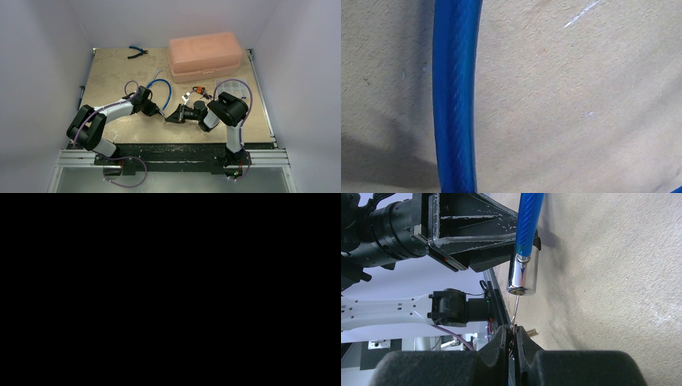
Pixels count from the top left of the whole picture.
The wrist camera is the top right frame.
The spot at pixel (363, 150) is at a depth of 12.6 cm.
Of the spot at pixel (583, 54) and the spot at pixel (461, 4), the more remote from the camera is the spot at pixel (583, 54).
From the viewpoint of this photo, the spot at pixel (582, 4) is 14.3 cm away.
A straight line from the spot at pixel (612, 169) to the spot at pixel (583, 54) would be 10.4 cm long.
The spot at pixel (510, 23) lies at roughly 13.1 cm from the camera.
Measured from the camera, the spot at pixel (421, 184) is 15.1 cm away.
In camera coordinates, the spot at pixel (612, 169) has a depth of 23.7 cm.
